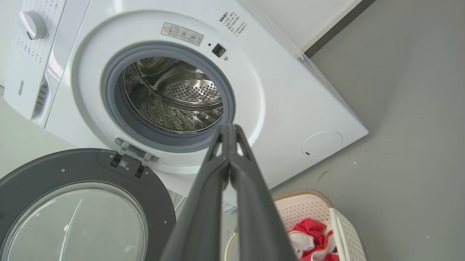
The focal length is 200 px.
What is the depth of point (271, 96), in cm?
47.5
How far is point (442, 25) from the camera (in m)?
0.551
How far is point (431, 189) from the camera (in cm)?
40.2
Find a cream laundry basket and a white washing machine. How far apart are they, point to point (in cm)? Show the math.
Cream laundry basket: at (302, 204), depth: about 50.4 cm
White washing machine: at (94, 84), depth: about 49.0 cm
Offset across the image: about 59.7 cm
Depth offset = 50.4 - 49.0 = 1.4 cm
Total distance = sqrt(offset across the image^2 + depth offset^2) = sqrt(59.7^2 + 1.4^2) = 59.7 cm
